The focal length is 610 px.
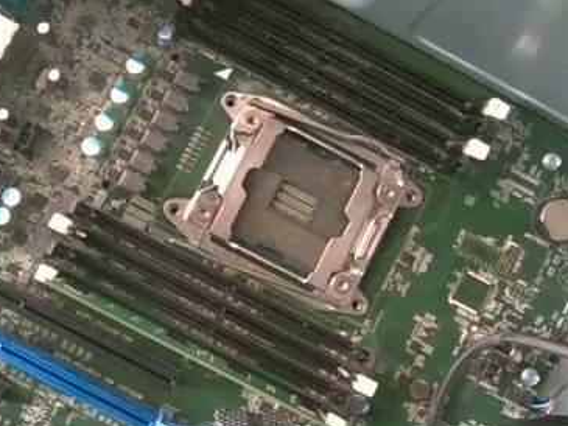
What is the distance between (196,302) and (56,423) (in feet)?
0.271

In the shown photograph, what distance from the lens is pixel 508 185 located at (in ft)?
0.975

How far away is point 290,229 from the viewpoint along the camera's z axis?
279mm

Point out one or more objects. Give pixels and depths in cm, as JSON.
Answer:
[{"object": "socket", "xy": [291, 198], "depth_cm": 28.1}]

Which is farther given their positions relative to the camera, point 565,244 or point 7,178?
point 565,244

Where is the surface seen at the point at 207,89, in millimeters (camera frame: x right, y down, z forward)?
(-35, -57, 279)

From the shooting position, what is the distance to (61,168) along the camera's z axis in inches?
10.54

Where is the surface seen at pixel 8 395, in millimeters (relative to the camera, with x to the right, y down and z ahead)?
(-123, 82, 262)

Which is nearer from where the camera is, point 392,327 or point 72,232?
point 72,232

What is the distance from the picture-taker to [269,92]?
28.3cm

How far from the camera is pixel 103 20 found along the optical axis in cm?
27.3

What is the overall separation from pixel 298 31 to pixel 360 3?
0.031 meters

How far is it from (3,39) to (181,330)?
14.4 centimetres

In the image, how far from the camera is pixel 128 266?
27.0cm

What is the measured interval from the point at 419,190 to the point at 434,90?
0.152 feet

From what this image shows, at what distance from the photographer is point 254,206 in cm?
27.7

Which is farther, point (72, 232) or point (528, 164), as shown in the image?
point (528, 164)

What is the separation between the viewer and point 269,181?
0.278 meters
